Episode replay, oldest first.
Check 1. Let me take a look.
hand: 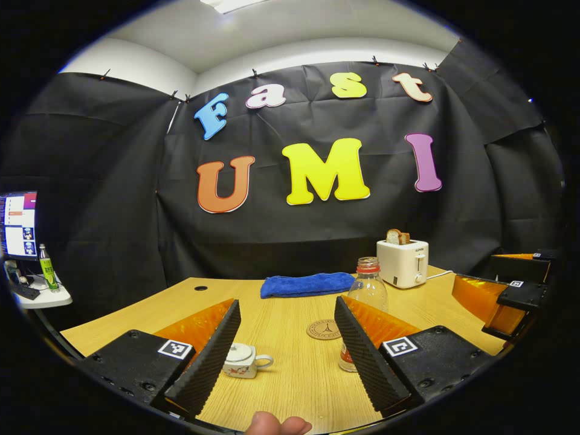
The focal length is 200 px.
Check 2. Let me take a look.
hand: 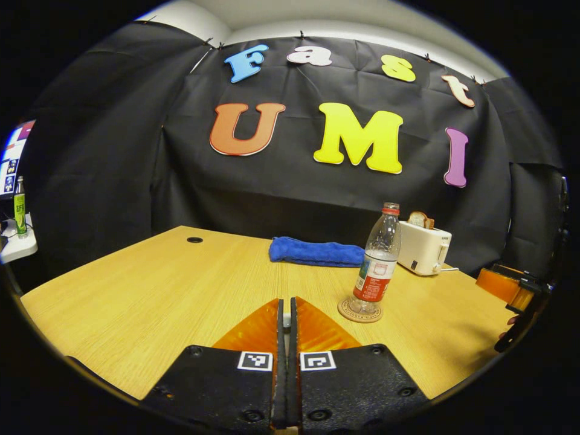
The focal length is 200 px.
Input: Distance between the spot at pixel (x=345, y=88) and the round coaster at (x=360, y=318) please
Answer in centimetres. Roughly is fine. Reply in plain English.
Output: Going straight from the spot at pixel (x=345, y=88) to the round coaster at (x=360, y=318) covers 93 cm.
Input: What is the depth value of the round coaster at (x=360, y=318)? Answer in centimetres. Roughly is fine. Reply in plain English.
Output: In camera coordinates, the round coaster at (x=360, y=318) has a depth of 27 cm.
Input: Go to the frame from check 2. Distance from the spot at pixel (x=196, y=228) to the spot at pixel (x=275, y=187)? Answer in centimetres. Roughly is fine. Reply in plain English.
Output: From the spot at pixel (x=275, y=187) to the spot at pixel (x=196, y=228) it is 37 cm.
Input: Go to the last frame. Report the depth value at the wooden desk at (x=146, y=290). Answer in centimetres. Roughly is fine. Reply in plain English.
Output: Looking through the camera, the wooden desk at (x=146, y=290) is about 25 cm away.
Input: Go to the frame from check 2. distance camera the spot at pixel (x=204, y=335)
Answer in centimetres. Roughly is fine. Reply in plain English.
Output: Measured from the camera, the spot at pixel (x=204, y=335) is 19 cm away.
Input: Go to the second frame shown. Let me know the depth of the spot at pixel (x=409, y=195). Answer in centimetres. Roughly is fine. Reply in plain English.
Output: From where the picture was taken, the spot at pixel (x=409, y=195) is about 63 cm away.
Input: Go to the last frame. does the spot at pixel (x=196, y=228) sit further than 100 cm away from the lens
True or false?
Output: False
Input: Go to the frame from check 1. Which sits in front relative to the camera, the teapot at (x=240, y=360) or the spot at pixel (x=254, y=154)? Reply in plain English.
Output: In the depth comparison of the teapot at (x=240, y=360) and the spot at pixel (x=254, y=154), the closer one is the teapot at (x=240, y=360).
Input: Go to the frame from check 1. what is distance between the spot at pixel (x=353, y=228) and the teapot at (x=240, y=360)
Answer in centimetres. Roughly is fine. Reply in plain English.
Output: A string stretched from the spot at pixel (x=353, y=228) to the teapot at (x=240, y=360) would measure 64 cm.
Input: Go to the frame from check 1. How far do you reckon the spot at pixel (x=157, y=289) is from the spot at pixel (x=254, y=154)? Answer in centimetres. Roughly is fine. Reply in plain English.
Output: The real-world distance between the spot at pixel (x=157, y=289) and the spot at pixel (x=254, y=154) is approximately 93 cm.
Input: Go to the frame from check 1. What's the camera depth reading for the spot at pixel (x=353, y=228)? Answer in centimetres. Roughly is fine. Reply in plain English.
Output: The distance between the lens and the spot at pixel (x=353, y=228) is 72 cm.
